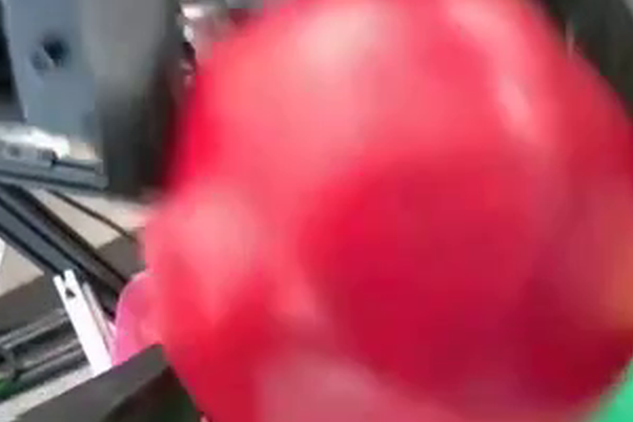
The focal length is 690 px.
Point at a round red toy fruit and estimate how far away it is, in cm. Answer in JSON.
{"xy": [402, 240], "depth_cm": 7.1}
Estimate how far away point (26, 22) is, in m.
0.123
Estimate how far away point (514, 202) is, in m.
0.072
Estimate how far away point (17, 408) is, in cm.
69.6
